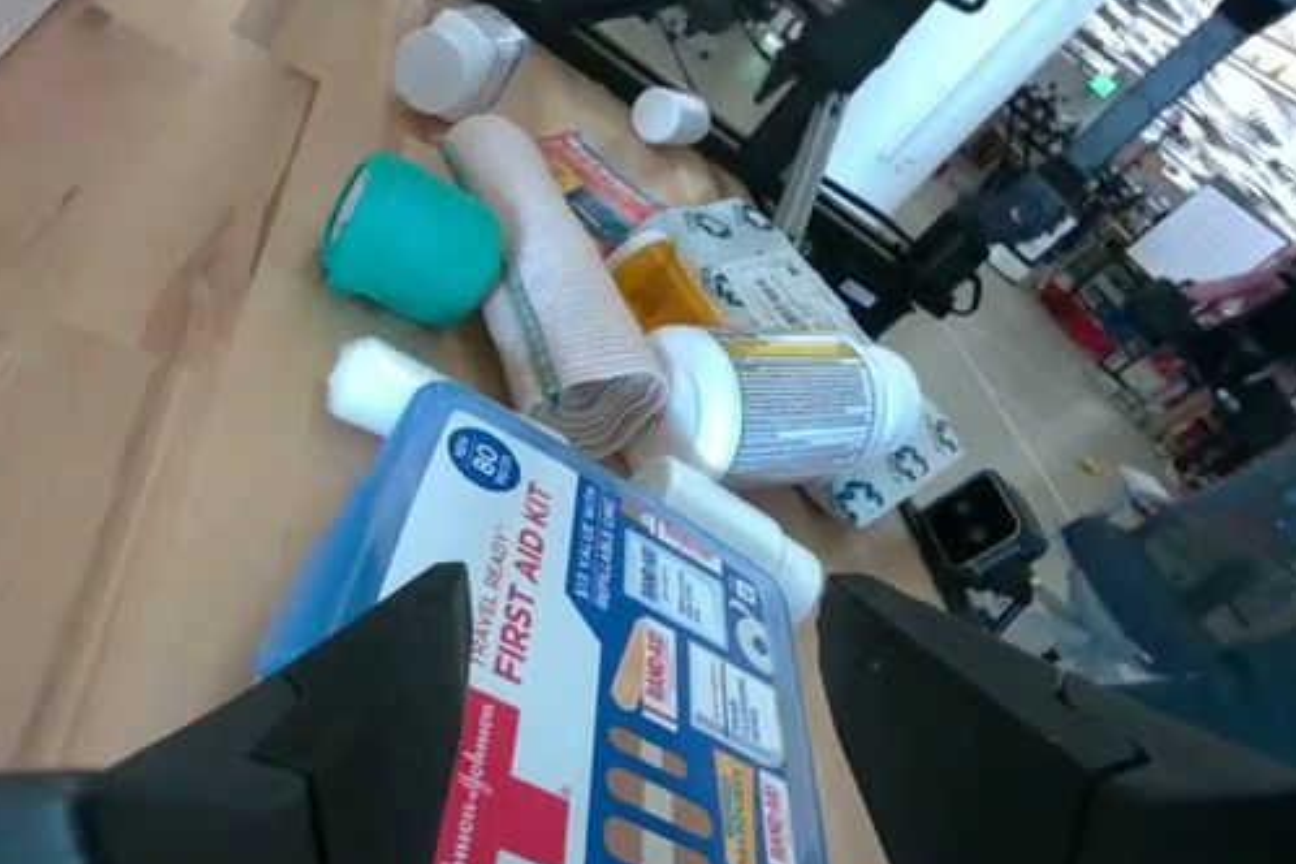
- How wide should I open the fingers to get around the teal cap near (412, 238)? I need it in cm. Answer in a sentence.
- The width across the teal cap near (412, 238) works out to 7.1 cm.
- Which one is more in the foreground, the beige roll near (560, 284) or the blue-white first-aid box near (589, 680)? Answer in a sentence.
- In the depth comparison of the beige roll near (560, 284) and the blue-white first-aid box near (589, 680), the closer one is the blue-white first-aid box.
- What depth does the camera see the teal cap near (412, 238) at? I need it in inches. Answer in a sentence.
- The z-distance from the camera to the teal cap near (412, 238) is 12.8 in.
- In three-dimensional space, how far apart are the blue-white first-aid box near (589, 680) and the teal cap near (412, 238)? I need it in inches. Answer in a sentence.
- The actual distance between the blue-white first-aid box near (589, 680) and the teal cap near (412, 238) is close to 7.7 in.
